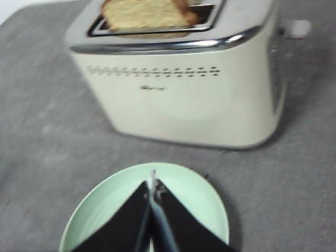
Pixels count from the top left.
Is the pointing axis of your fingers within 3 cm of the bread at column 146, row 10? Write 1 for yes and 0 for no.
0
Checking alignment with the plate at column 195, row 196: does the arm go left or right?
right
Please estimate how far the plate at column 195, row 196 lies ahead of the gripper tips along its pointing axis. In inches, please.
9.5
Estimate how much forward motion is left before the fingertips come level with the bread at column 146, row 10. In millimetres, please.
272
